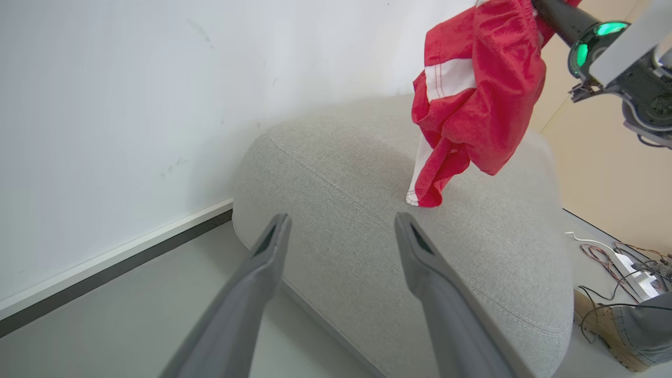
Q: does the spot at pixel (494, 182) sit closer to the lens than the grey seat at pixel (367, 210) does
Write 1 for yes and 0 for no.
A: 0
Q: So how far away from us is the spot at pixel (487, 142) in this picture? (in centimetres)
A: 24.7 centimetres
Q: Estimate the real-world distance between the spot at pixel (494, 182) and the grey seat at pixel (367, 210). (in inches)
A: 9.8 inches
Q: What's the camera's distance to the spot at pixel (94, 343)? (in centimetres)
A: 40.2 centimetres
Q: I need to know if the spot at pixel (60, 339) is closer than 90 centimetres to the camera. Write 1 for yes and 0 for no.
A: 1
